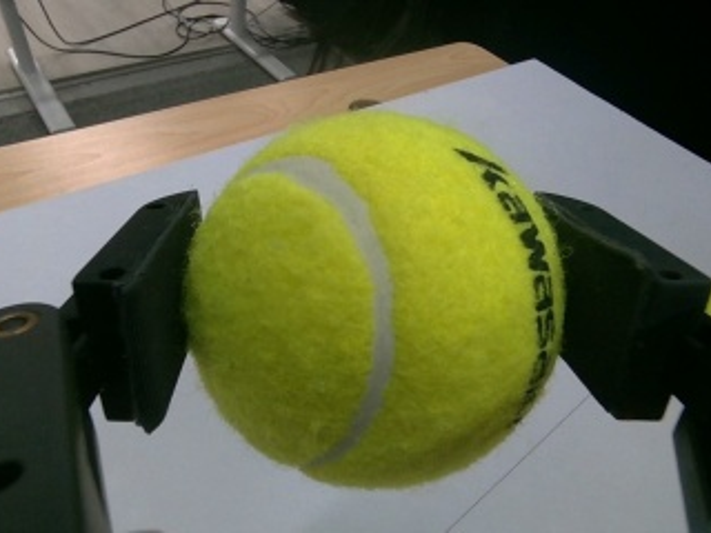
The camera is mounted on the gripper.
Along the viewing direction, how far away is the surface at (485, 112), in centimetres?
49.6
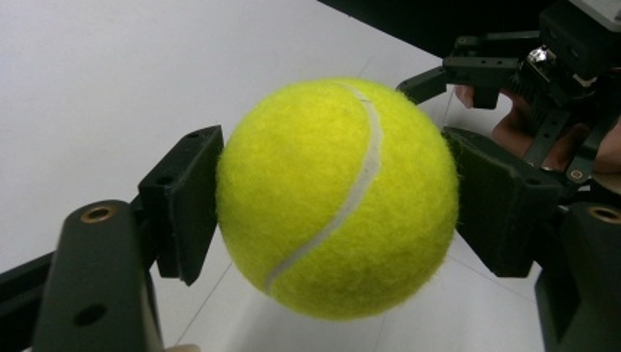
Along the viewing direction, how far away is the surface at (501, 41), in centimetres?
22.9
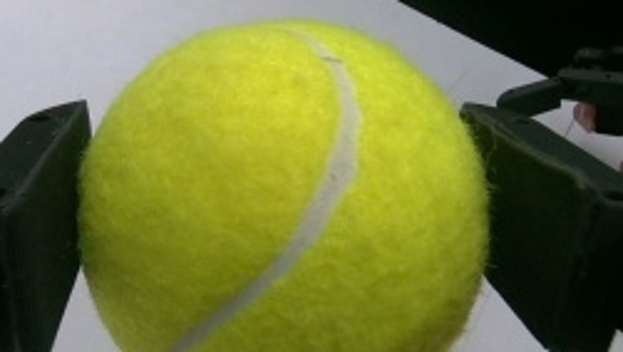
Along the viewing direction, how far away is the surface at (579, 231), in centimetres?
8.1
